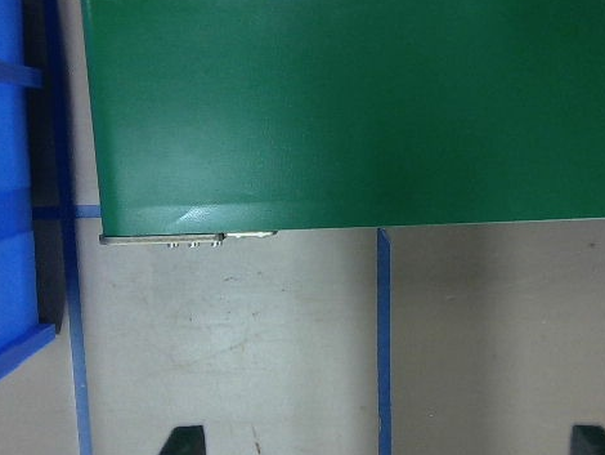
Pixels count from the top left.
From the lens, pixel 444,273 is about 452 mm away.
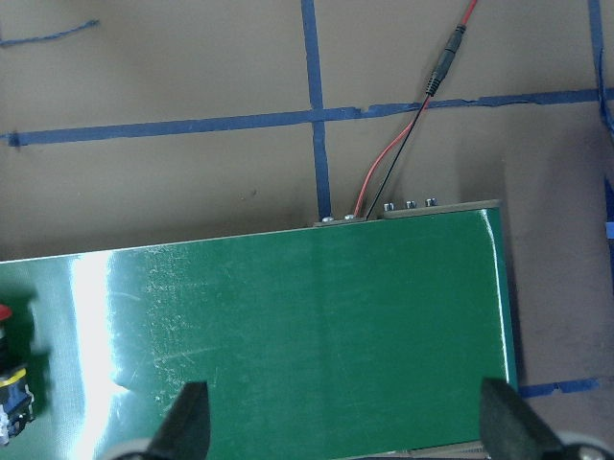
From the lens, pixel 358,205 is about 351 mm away.
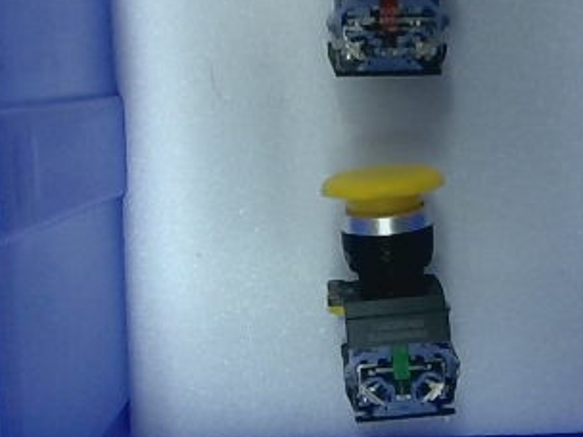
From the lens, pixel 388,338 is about 276 mm away.
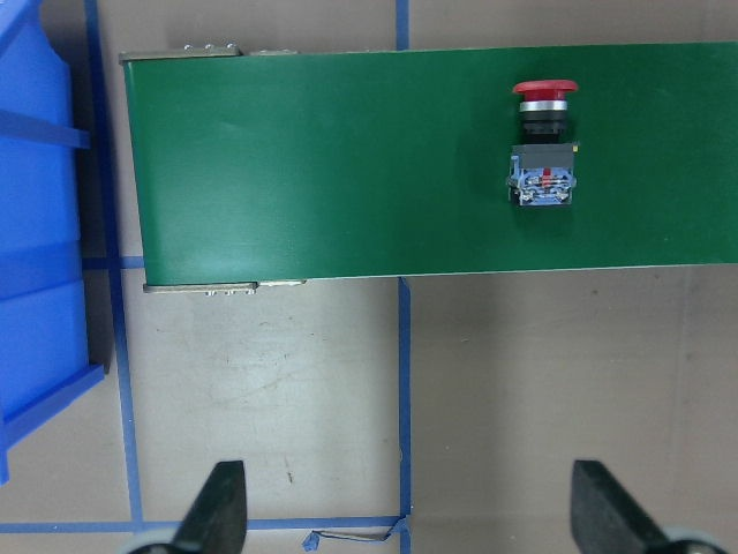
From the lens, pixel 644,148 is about 362 mm away.
